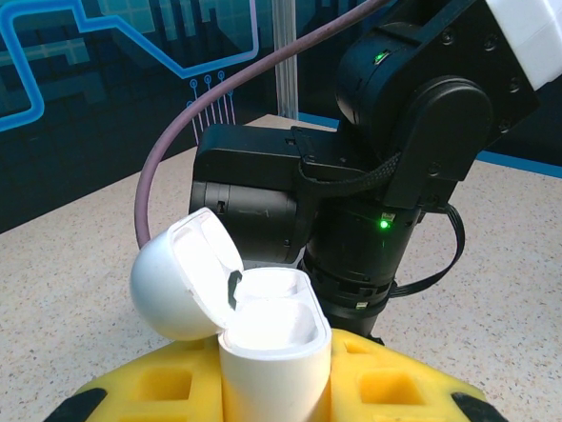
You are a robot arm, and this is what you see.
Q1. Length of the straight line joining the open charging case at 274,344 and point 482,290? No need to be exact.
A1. 401 millimetres

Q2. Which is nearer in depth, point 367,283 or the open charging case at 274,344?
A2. the open charging case at 274,344

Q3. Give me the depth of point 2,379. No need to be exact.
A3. 338 millimetres

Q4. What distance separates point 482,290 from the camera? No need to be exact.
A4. 399 millimetres

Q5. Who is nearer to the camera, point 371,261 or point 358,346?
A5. point 358,346

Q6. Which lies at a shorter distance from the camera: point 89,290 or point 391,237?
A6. point 391,237

